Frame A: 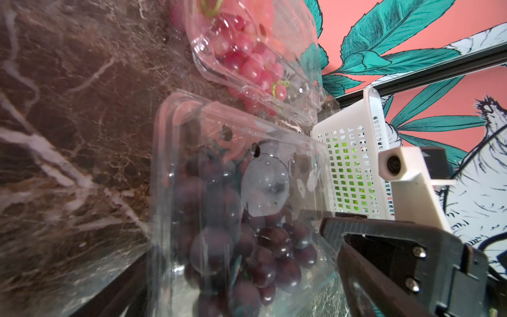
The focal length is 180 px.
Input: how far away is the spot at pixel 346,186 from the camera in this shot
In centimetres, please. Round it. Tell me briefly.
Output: Approximately 30cm.
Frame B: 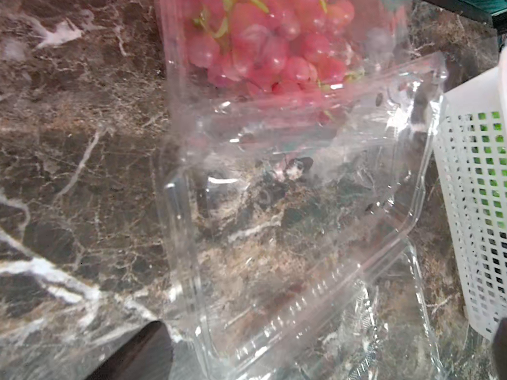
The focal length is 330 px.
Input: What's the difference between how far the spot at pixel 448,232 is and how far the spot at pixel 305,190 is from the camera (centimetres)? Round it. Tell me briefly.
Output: Around 11cm deeper.
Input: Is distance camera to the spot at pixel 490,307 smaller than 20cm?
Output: nope
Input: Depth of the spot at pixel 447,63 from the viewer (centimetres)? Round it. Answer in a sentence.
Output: It's 37cm away.
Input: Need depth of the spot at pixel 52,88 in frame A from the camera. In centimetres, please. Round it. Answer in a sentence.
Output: The spot at pixel 52,88 in frame A sits about 10cm away.
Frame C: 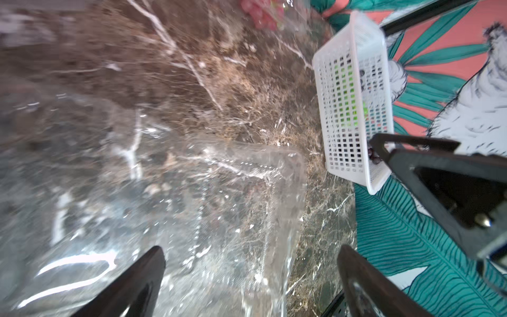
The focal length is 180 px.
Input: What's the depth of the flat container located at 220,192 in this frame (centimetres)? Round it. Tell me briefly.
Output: Approximately 25cm.
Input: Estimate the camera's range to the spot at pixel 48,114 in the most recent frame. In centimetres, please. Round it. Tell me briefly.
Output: Approximately 14cm.
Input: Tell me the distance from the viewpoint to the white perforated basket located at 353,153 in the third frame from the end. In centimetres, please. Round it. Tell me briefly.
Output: Roughly 28cm.
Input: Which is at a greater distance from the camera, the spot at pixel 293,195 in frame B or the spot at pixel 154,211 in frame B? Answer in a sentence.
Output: The spot at pixel 293,195 in frame B is more distant.
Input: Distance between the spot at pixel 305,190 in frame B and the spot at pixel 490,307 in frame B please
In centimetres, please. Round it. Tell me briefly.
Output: Somewhere around 27cm.
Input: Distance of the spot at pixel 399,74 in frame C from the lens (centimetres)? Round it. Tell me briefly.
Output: 56cm.
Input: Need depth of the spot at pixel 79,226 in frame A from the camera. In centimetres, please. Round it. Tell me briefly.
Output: Roughly 10cm from the viewpoint.
